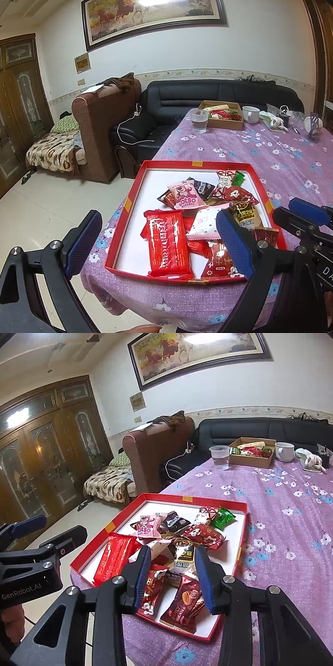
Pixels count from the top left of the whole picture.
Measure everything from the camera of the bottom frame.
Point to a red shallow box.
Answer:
[240,535]

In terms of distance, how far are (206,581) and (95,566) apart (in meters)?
0.256

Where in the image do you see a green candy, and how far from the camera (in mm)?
[223, 517], 289 mm

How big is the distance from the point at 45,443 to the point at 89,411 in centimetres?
113.4

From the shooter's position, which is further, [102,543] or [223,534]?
[102,543]

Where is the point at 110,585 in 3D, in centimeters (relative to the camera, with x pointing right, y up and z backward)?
(-3.0, -4.5, -7.0)

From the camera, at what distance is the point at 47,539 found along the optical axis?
6.443ft

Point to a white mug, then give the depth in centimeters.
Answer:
(285, 450), 44.9 centimeters

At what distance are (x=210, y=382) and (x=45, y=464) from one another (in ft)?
9.435

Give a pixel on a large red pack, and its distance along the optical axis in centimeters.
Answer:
(116, 556), 23.2 centimeters

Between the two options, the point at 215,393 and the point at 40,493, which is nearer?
the point at 215,393

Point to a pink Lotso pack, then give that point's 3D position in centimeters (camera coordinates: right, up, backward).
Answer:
[148,526], at (-3.2, -4.6, -26.4)

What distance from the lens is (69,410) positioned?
7.532ft

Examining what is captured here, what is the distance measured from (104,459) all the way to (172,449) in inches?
83.20

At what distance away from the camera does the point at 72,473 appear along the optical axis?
263.3 cm

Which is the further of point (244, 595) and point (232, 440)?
point (232, 440)

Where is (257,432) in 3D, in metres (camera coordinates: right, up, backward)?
(0.881, 0.669, -1.250)

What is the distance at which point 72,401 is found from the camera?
2280mm

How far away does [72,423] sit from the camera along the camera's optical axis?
2419mm

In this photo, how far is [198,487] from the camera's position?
0.443 meters

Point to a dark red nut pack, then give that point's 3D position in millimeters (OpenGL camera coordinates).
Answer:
(184, 604), at (20, -117, -147)

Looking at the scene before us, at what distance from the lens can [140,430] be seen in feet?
4.272

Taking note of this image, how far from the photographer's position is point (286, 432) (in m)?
1.056
